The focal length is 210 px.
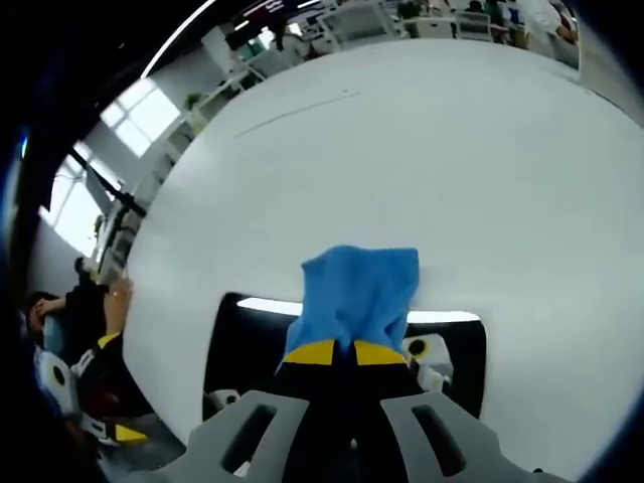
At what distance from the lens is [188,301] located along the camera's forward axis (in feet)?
0.730

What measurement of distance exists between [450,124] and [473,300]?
207mm

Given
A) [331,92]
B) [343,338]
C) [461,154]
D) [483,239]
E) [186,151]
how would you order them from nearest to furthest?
[343,338]
[483,239]
[461,154]
[331,92]
[186,151]

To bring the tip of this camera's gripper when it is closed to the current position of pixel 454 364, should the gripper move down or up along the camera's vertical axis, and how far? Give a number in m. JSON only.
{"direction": "down", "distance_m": 0.018}

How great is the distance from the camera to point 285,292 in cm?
17.5

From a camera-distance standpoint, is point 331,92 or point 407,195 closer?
point 407,195

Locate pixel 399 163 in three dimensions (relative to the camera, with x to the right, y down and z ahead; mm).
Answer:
(68, -83, 195)

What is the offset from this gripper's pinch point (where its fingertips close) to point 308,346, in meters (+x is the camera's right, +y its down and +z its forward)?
(-0.023, -0.006, -0.033)

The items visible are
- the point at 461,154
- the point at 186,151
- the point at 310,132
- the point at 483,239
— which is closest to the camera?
the point at 483,239

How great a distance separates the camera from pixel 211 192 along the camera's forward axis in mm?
328

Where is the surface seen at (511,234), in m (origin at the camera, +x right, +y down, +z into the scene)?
(0.140, -0.008, 0.122)

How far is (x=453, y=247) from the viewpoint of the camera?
5.48 inches

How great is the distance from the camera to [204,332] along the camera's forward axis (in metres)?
0.190

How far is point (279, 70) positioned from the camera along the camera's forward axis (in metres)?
1.445

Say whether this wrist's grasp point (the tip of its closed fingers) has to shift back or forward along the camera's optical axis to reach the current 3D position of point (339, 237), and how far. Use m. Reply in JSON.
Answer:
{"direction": "forward", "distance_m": 0.053}

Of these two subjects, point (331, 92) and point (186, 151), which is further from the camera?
point (186, 151)

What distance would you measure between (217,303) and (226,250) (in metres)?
0.066

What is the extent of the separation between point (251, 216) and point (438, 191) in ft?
0.678

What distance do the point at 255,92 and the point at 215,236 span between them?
2.633 feet

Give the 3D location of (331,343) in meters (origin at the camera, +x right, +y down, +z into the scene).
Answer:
(0.000, 0.049, 0.097)

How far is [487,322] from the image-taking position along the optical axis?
0.345 ft

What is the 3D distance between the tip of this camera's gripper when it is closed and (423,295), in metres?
0.055

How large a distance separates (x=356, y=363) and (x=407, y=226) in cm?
11.4

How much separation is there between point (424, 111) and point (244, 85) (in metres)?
4.107

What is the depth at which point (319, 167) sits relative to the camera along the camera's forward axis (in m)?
0.237

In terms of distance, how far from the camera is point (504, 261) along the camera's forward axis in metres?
0.117

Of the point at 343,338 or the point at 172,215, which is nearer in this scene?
the point at 343,338
